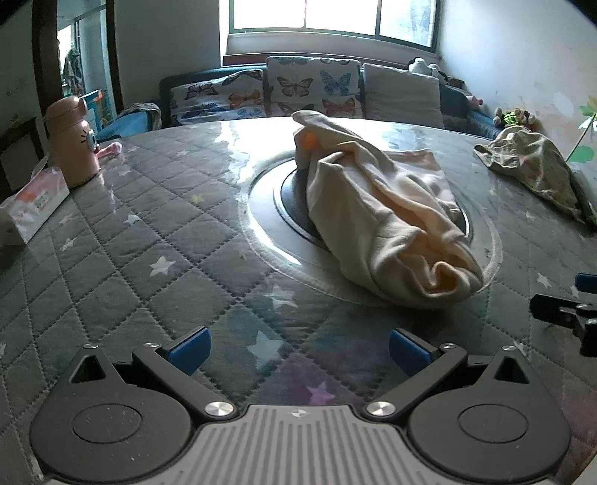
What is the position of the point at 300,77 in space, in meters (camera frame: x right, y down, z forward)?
(-0.002, -1.152, 1.456)

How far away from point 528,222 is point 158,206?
19.39 inches

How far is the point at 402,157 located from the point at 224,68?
1.724 meters

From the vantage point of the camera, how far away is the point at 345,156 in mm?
293

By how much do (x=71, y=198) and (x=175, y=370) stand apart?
417 millimetres

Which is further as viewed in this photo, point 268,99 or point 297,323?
point 268,99

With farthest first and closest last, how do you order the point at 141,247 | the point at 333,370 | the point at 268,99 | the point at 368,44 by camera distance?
the point at 368,44
the point at 268,99
the point at 141,247
the point at 333,370

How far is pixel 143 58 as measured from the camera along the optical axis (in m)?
1.316

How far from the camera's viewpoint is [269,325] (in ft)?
0.581

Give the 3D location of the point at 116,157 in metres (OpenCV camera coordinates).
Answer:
(-0.347, -0.195, 0.412)

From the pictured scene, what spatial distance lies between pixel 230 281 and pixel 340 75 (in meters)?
1.771

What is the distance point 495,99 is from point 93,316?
2.555 metres

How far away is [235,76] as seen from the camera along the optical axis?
1.412 metres

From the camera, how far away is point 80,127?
299 mm

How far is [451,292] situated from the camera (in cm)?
16.2

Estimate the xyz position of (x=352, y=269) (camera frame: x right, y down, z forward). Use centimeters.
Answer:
(3.7, 0.6, 19.7)

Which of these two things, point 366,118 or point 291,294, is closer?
point 291,294

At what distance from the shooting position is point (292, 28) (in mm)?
1874

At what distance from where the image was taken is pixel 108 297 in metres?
0.188

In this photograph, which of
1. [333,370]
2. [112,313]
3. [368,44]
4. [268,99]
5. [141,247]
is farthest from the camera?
[368,44]

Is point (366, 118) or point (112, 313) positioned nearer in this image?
point (112, 313)

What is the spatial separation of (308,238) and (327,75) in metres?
1.687

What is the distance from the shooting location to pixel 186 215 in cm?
27.1
